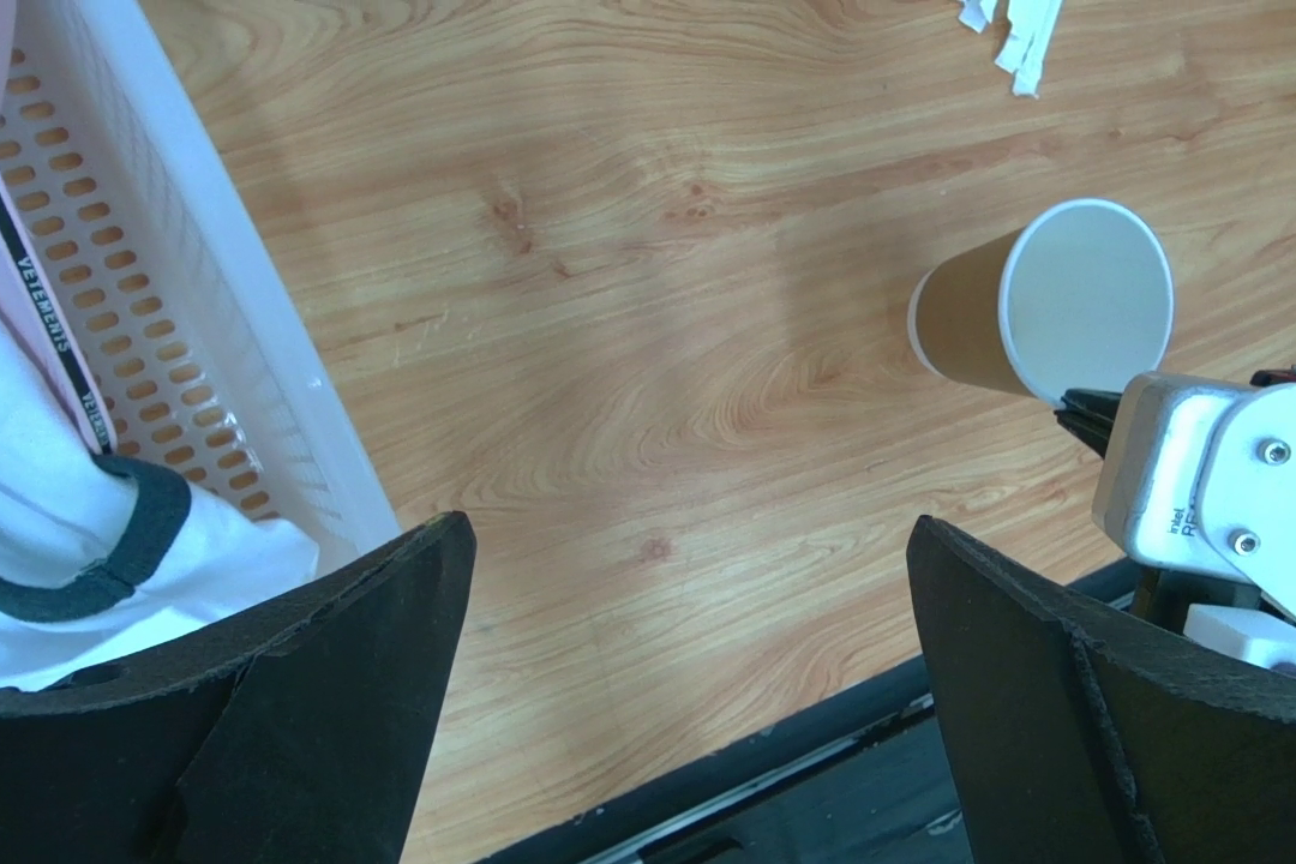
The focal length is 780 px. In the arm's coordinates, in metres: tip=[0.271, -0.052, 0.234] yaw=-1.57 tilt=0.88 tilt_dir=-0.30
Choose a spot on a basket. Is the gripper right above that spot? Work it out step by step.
Basket: at (185, 324)
Spot straight below the gripper: (529, 458)
Offset right in the image ≈ -0.135 m
Offset up in the image ≈ 0.056 m
Image right, in the arm's axes = (cos(yaw), sin(yaw)) = (cos(-1.57), sin(-1.57)) = (0.001, -1.000)
Image up, in the arm's axes = (-sin(yaw), cos(yaw)) = (1.000, 0.001)
Move = offset right × image right + offset up × image up = -0.135 × (0.001, -1.000) + 0.056 × (1.000, 0.001) = (0.056, 0.135) m
New position = tip + move = (0.271, -0.052) + (0.056, 0.135) = (0.327, 0.083) m
Length of the move = √(0.056² + 0.135²) = 0.146 m
Lined up (within 0.02 m)? 0.146 ≥ 0.02, so no
